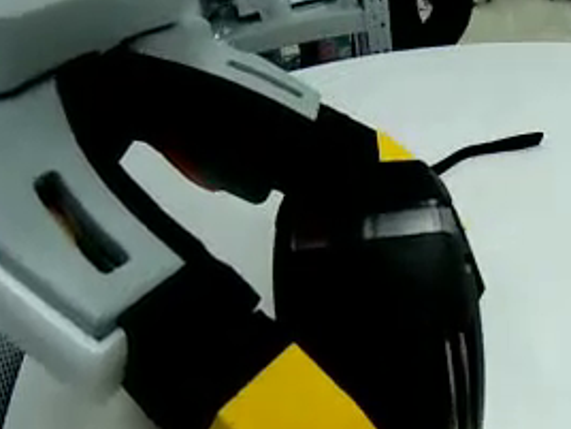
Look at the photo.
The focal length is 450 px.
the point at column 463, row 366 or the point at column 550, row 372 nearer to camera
point at column 463, row 366
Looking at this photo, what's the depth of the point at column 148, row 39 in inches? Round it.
5
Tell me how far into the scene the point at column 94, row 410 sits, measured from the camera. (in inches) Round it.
7
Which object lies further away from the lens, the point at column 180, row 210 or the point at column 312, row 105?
point at column 180, row 210
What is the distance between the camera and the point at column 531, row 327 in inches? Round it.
6
